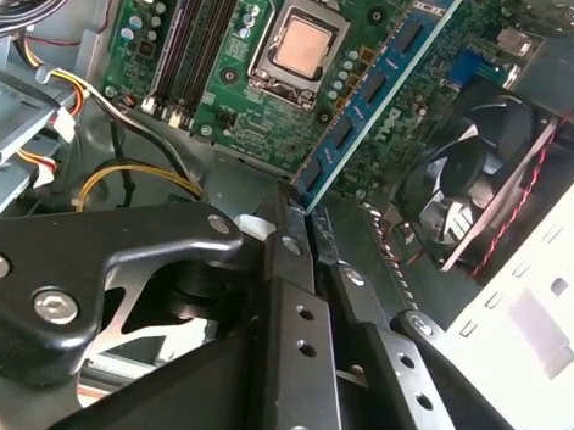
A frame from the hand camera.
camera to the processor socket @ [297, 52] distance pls 324 mm.
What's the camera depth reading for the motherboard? 329 mm.
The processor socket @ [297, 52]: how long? 67 mm.
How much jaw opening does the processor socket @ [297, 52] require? 48 mm.
